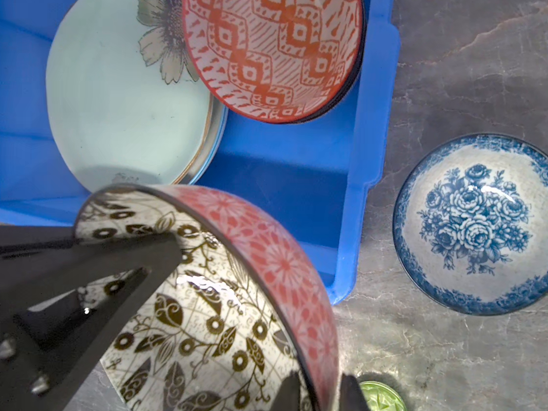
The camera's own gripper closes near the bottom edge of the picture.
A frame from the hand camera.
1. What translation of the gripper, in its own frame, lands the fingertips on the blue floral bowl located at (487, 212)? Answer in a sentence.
It's 14 centimetres to the right, 4 centimetres down and 17 centimetres forward.
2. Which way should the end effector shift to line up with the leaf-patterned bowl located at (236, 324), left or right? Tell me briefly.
Hmm, left.
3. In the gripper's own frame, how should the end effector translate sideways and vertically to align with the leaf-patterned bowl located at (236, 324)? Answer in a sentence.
Move the gripper 4 centimetres to the left and 3 centimetres down.
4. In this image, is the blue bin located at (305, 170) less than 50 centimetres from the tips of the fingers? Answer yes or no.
Yes
